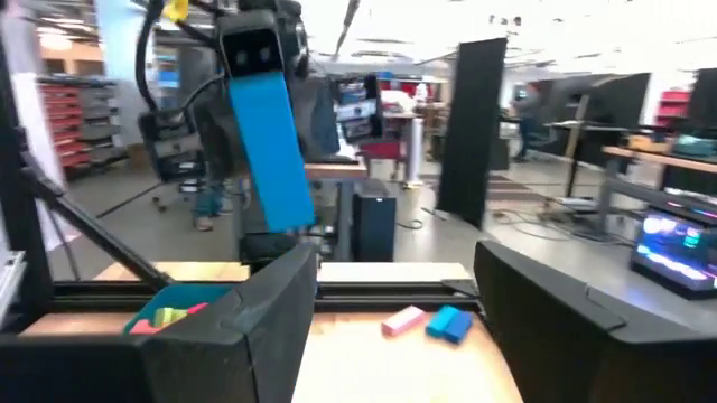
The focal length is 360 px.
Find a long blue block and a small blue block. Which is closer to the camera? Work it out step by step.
Long blue block: pixel (258, 91), depth ≈ 20.2 cm
Small blue block: pixel (446, 314), depth ≈ 59.3 cm
Depths: 20.2 < 59.3
Closer to the camera: long blue block
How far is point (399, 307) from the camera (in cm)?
62.5
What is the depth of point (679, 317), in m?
2.117
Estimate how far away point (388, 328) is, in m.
0.561
